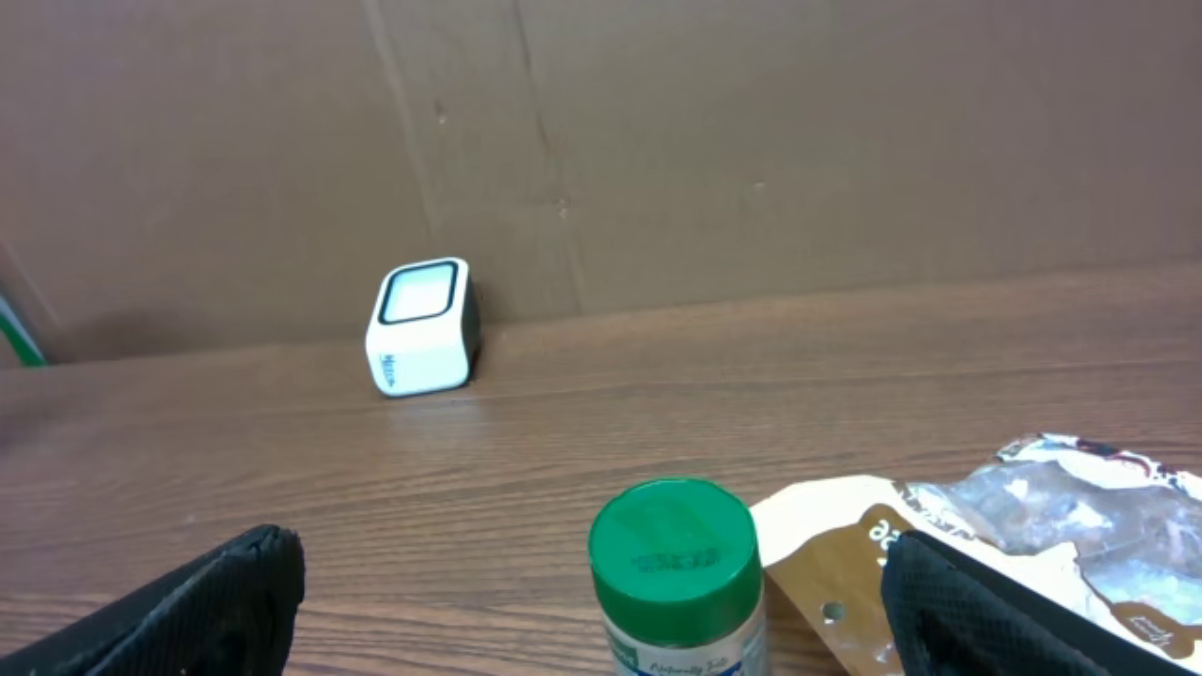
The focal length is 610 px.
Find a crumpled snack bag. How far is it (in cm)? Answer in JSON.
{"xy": [1052, 536], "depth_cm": 25.4}
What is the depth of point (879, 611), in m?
0.23
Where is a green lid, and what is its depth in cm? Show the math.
Position in the image: (677, 575)
Endpoints: (592, 562), (759, 562)
Span in the image = 759 − 592 = 167 px
Real span ≈ 6.1 cm
Distance from the camera = focal length × real span ÷ span in the image = 610 × 6.1 ÷ 167 = 22.3 cm
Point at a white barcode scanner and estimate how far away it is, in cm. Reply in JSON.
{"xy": [423, 325], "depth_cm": 54.3}
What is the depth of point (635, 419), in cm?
45.9
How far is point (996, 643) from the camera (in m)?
0.07
